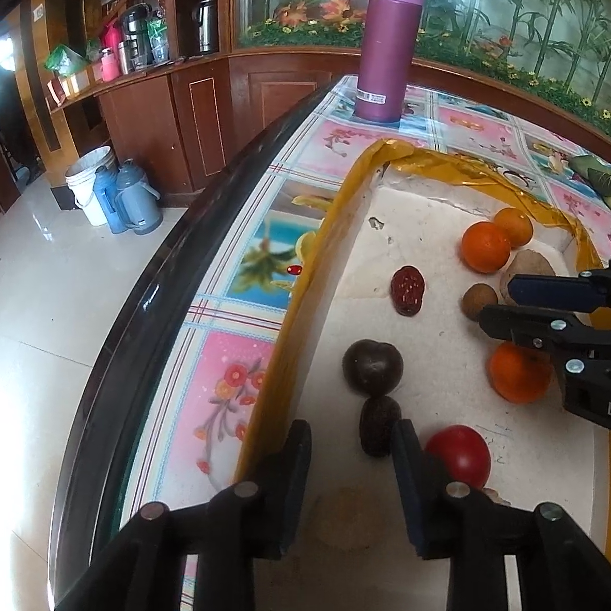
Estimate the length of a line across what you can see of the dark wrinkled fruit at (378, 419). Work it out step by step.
True span: about 2.7 cm
Opposite edges: (368, 454), (386, 396)
Apparent span = sqrt((386 - 368)^2 + (454 - 396)^2) = 61 px
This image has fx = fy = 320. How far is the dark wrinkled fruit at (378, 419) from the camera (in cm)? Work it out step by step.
Depth = focal length * true span / apparent span = 320 * 2.7 / 61 = 14.2 cm
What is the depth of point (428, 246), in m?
0.20
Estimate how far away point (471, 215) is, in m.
0.23
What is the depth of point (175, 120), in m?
0.88
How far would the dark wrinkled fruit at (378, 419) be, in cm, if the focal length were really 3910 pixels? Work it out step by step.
Depth = focal length * true span / apparent span = 3910 * 2.7 / 61 = 173.1 cm
